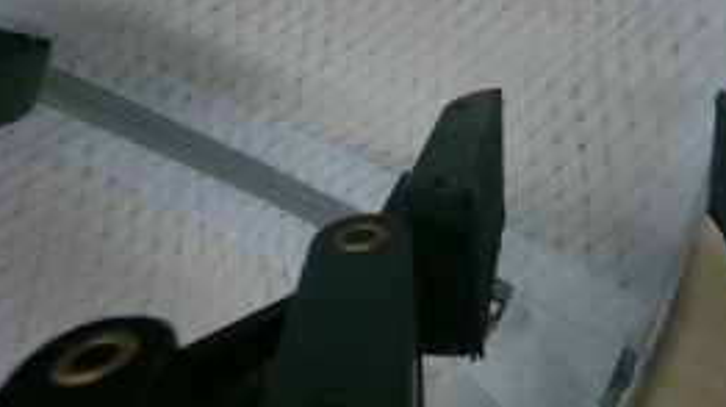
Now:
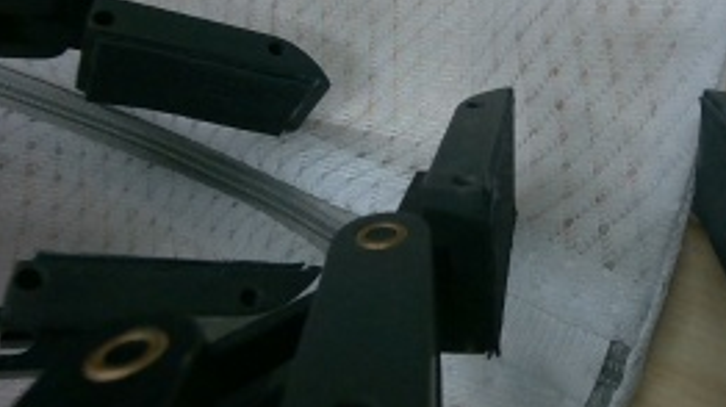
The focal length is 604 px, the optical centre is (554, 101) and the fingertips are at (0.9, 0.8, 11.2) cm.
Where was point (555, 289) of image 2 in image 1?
[578, 304]
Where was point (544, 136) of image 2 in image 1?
[568, 173]
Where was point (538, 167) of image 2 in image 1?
[563, 199]
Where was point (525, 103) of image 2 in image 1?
[553, 143]
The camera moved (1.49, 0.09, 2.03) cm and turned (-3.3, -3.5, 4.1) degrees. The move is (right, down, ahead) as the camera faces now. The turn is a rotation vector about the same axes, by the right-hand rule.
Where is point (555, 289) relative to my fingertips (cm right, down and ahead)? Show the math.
Match in image 1: (578, 304)
Lens distortion: small
Without the rotation = (578, 304) rotated by (3.3, 3.5, -4.1) degrees = (627, 263)
Parallax in x = 627 − 555 = 72 px
Pixels from centre = 627 − 554 = 73 px
Depth = (focal length × move right − pixels from centre × move ahead) ÷ parallax = (604 × 1.49 − 73 × 2.03) ÷ 72 = (899.96 − 148.19) ÷ 72 = 751.77 ÷ 72 = 10.4 cm
Right of the camera = (x − centre x) × depth ÷ focal length = (555 − 554) × 10.4 ÷ 604 = 0.0 cm
Down from the camera = (y − centre y) × depth ÷ focal length = (289 − 101) × 10.4 ÷ 604 = 3.2 cm
Offset = (right, down, depth) − fingertips = (0.0, 3.2, 10.4) − (0.9, 0.8, 11.2) = (-0.9, 2.4, -0.8) cm
Is that point where the fingertips would close? no
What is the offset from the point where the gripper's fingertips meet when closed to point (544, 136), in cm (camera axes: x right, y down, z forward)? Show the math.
Match in image 1: (568, 173)
Lens distortion: small
Without the rotation = (568, 173) rotated by (3.3, 3.5, -4.1) degrees = (609, 136)
Parallax in x = 609 − 544 = 65 px
Pixels from centre = 609 − 554 = 55 px
Depth = (focal length × move right − pixels from centre × move ahead) ÷ parallax = (604 × 1.49 − 55 × 2.03) ÷ 65 = (899.96 − 111.65) ÷ 65 = 788.31 ÷ 65 = 12.1 cm
Right of the camera = (x − centre x) × depth ÷ focal length = (544 − 554) × 12.1 ÷ 604 = -0.2 cm
Down from the camera = (y − centre y) × depth ÷ focal length = (136 − 101) × 12.1 ÷ 604 = 0.7 cm
Offset = (right, down, depth) − fingertips = (-0.2, 0.7, 12.1) − (0.9, 0.8, 11.2) = (-1.1, -0.1, 0.9) cm
Is that point where the fingertips would close? maybe
